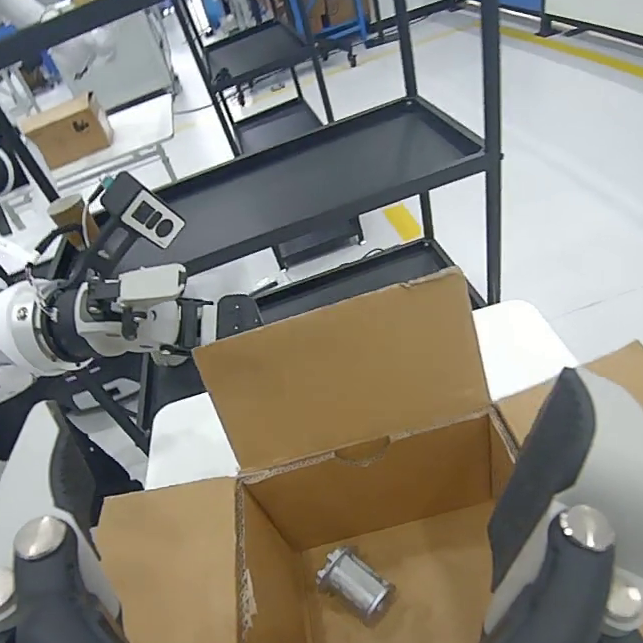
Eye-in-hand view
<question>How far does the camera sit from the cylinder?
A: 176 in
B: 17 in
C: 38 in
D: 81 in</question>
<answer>B</answer>
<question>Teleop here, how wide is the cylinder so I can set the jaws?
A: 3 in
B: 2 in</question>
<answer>B</answer>
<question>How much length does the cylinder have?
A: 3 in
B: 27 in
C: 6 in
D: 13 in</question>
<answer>A</answer>
